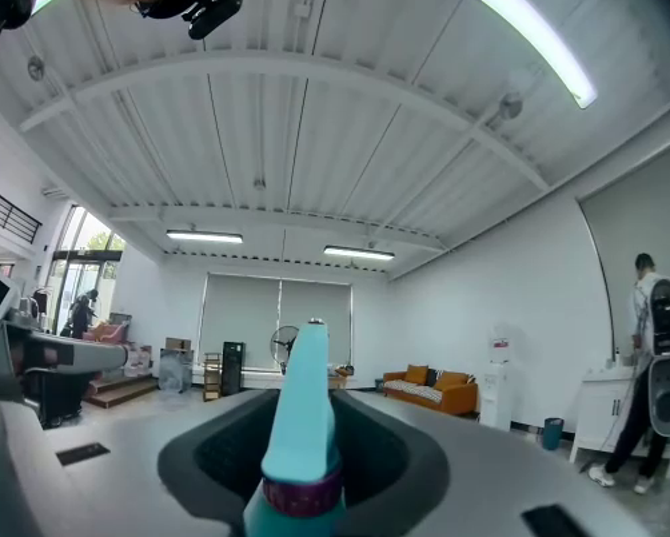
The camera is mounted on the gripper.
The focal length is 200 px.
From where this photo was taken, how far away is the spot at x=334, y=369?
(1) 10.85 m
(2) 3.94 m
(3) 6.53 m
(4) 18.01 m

2

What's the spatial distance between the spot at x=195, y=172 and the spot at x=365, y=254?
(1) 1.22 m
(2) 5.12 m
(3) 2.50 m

3

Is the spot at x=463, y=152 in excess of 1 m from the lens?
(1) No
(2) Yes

2

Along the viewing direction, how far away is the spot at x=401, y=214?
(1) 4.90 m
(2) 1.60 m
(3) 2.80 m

3

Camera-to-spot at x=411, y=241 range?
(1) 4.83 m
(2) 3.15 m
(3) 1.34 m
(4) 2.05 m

2

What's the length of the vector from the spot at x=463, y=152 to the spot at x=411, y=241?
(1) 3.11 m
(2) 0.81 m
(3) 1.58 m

3

